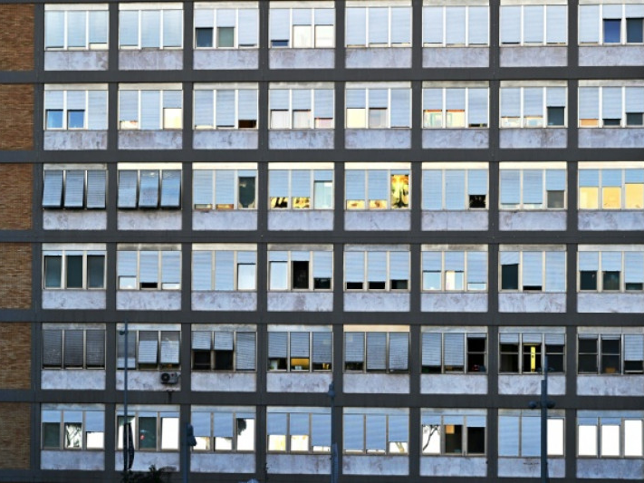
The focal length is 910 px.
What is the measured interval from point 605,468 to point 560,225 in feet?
31.5

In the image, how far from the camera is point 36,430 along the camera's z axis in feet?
120

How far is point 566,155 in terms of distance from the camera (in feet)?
117

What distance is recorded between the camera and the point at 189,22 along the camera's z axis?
120 feet

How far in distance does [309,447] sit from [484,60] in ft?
55.1

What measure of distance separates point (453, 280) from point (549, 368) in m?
5.06

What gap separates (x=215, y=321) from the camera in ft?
119

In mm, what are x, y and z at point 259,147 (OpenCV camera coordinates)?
(-2499, -3767, 36223)

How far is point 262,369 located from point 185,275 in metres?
4.86

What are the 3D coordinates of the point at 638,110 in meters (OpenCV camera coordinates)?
(12.38, -5.14, 35.45)

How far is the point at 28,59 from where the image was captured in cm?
3674

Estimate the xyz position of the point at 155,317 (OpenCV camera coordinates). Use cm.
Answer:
(-669, 306, 3639)

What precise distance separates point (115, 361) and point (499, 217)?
16355mm

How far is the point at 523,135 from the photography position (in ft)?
117

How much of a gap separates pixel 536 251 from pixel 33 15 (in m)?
22.3

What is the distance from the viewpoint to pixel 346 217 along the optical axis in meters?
36.1

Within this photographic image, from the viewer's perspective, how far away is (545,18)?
3574 cm

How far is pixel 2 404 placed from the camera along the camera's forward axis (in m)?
36.5
